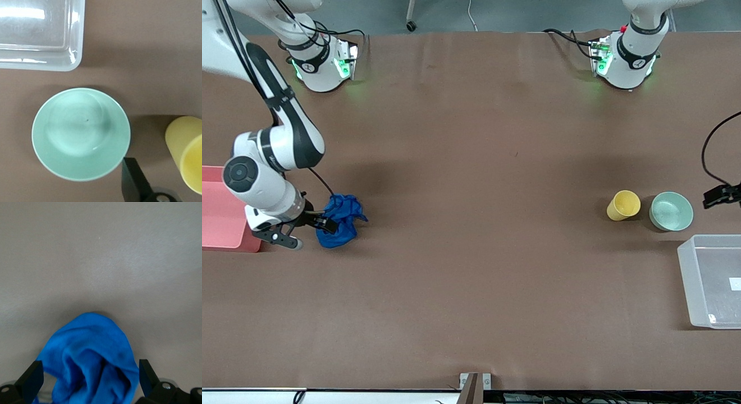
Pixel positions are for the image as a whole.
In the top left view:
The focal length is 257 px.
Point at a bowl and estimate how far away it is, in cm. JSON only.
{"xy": [82, 134], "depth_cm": 35.4}
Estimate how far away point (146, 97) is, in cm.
34.6
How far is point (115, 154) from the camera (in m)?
0.324
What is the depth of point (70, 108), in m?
0.348
